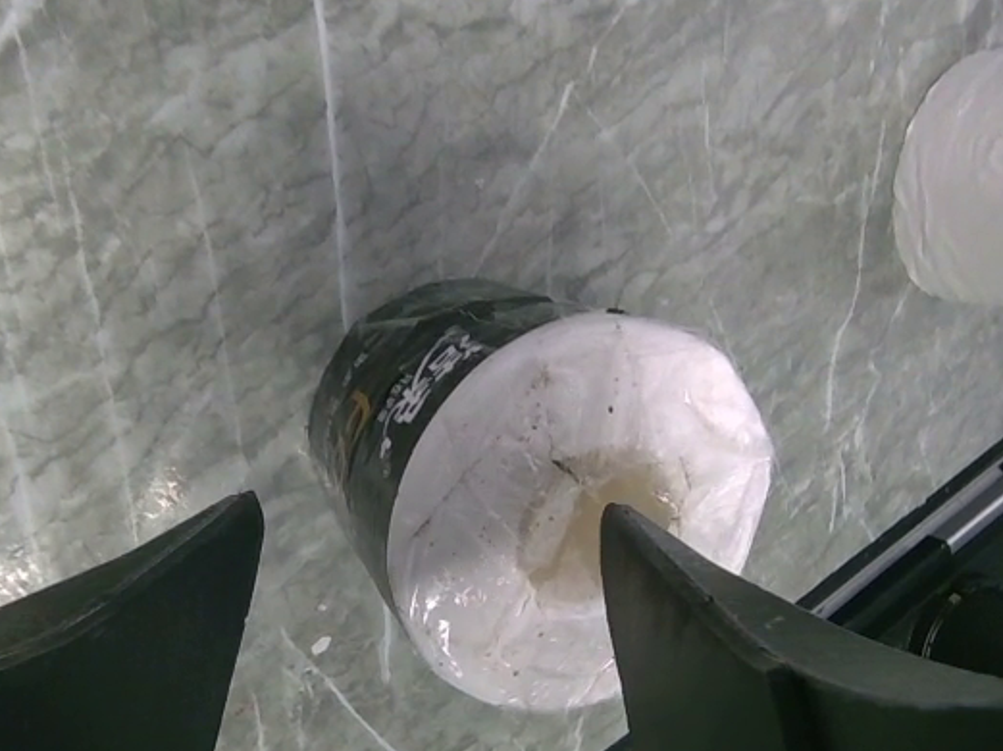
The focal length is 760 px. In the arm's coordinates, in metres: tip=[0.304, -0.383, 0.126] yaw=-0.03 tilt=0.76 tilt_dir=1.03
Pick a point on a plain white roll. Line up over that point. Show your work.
Plain white roll: pixel (984, 214)
Spot straight below the gripper: (407, 498)
Error right in the picture ≈ 0.260 m
Error up in the picture ≈ 0.065 m
Picture right, in the arm's axes = (cos(yaw), sin(yaw)) = (cos(-0.03), sin(-0.03)) = (1.000, -0.030)
Picture up, in the arm's axes = (-sin(yaw), cos(yaw)) = (0.030, 1.000)
Move = error right × picture right + error up × picture up = 0.260 × (1.000, -0.030) + 0.065 × (0.030, 1.000) = (0.262, 0.057) m
New position = tip + move = (0.304, -0.383) + (0.262, 0.057) = (0.566, -0.326) m
Length of the move = √(0.262² + 0.057²) = 0.268 m
Lined up before the move (within 0.02 m)? 0.268 ≥ 0.02, so no
